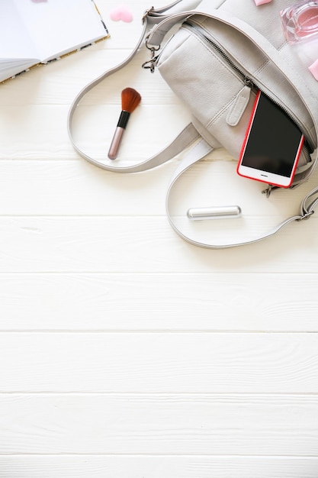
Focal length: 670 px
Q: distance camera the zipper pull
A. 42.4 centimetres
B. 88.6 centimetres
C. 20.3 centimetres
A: B
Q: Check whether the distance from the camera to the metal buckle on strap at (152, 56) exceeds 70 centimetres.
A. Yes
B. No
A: A
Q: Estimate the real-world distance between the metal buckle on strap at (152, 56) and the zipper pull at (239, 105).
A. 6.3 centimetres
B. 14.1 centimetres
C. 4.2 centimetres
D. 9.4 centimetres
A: B
